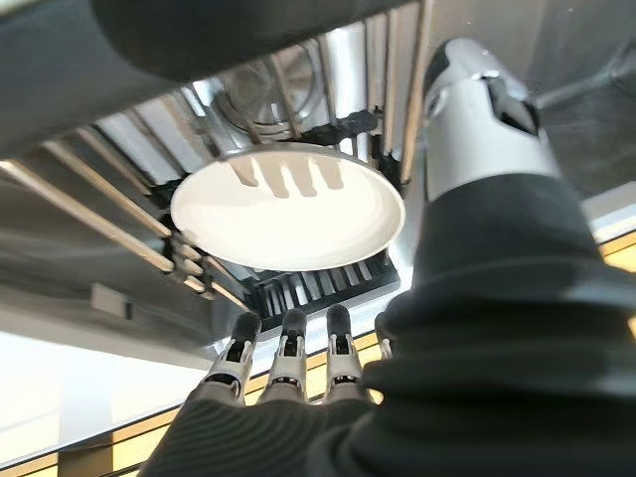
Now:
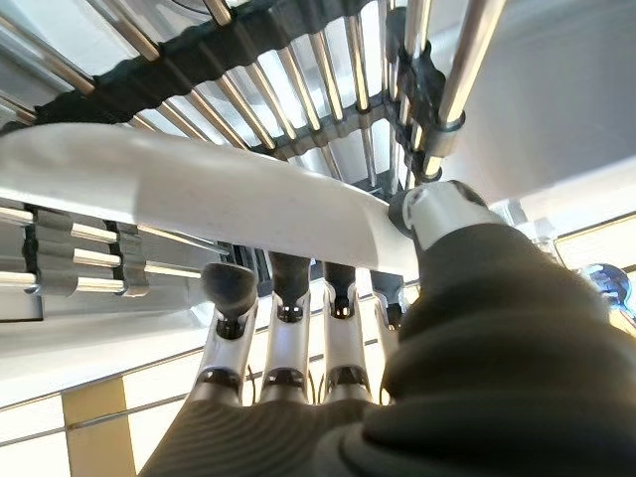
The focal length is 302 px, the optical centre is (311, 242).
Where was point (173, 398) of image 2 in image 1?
hidden
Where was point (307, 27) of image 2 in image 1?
[332, 140]
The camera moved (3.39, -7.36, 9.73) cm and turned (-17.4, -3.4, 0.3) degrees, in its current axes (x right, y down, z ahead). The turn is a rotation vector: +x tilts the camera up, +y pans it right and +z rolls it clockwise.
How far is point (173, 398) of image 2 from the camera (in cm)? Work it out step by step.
Match in image 1: hidden, so can't triangulate
Depth by eye ~ 49.1 cm
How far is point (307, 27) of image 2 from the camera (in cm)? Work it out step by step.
Match in image 1: (332, 140)
Lens distortion: small
Without the rotation = (332, 140) rotated by (17.4, 3.4, -0.3) degrees = (355, 21)
Shift in x = 355 - 307 = 48 px
Pixels from centre = 355 - 311 = 44 px
Depth = (focal length * move right - pixels from centre * move ahead) / shift = (302 * 3.39 - 44 * 9.73) / 48 = (1023.78 - 428.12) / 48 = 595.66 / 48 = 12.4 cm
